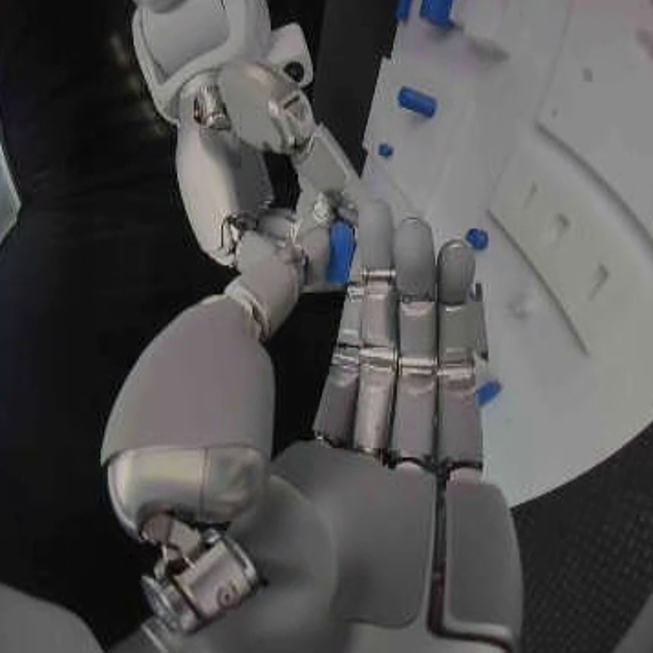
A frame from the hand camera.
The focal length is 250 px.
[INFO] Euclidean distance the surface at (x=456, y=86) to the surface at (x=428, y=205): 97 mm
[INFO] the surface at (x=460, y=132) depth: 171 mm
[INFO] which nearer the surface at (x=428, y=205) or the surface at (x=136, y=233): the surface at (x=428, y=205)
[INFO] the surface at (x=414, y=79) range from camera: 198 mm
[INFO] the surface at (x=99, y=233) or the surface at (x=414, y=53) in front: the surface at (x=414, y=53)
